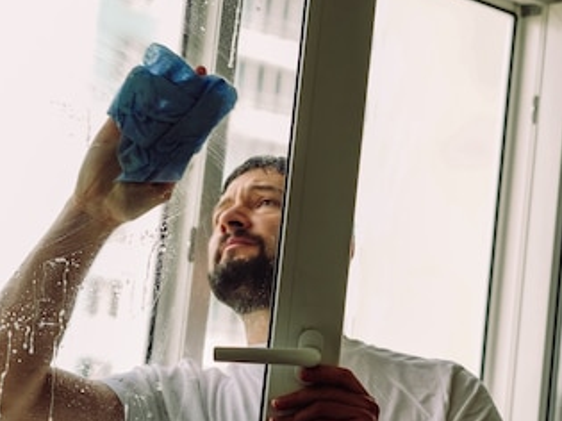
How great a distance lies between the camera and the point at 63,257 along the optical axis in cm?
143

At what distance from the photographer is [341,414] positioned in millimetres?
1520

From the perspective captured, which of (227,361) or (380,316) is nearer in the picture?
(227,361)

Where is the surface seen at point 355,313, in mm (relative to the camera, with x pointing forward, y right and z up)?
(2468, 140, -192)

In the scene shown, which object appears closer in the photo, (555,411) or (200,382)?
(200,382)

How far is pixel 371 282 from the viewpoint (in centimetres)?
250

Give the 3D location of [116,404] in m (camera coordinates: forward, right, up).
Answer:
(1.46, -0.18, -0.21)

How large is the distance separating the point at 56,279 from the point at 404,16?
4.22 feet

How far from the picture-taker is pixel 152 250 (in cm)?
147

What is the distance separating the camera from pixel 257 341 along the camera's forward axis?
1.52 metres

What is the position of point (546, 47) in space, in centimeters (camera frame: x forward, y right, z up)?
(264, 54, 33)

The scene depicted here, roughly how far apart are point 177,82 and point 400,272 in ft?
3.74

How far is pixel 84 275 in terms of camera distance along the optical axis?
1.44 metres

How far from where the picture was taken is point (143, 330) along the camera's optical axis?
1470 millimetres

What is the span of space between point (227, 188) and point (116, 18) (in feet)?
0.73

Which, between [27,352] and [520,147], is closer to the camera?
[27,352]

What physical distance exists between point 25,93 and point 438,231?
4.39 ft

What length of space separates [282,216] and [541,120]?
4.06ft

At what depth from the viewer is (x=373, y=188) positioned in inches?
98.7

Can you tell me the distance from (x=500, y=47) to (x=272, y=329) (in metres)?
1.35

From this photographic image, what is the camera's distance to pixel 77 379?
1437mm
